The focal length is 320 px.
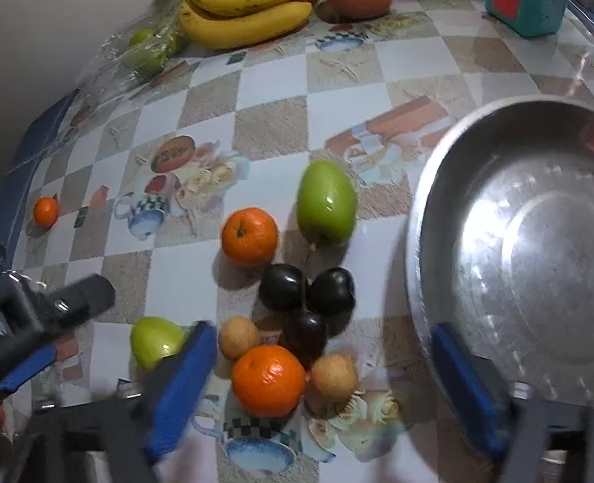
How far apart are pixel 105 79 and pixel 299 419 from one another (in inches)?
19.55

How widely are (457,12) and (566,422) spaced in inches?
14.70

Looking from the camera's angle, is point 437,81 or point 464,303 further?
point 437,81

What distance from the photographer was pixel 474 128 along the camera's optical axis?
0.164m

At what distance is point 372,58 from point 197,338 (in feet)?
0.867

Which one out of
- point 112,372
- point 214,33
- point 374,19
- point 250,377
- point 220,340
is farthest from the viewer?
point 214,33

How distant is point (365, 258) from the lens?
18.8 cm

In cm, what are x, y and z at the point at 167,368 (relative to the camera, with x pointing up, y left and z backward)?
(-3.8, 4.0, -8.6)

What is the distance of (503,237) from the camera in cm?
16.5

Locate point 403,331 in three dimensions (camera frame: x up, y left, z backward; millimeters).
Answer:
(-50, -59, -166)

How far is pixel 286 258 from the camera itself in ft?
0.670

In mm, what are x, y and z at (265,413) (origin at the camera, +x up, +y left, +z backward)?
(-88, 17, -147)

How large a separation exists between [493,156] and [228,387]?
22.5 cm

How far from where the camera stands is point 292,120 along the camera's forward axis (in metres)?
0.245

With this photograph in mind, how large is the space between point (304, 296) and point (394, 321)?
5.3 cm

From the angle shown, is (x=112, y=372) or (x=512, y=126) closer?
(x=512, y=126)

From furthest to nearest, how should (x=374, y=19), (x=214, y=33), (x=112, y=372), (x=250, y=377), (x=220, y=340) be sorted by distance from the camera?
(x=214, y=33) > (x=374, y=19) > (x=112, y=372) > (x=220, y=340) > (x=250, y=377)

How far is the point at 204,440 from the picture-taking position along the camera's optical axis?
172 mm

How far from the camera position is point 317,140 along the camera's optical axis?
231 mm

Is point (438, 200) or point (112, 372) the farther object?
point (112, 372)

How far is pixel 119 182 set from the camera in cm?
29.2

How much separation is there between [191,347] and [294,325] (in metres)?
0.076

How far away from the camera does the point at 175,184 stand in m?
0.260
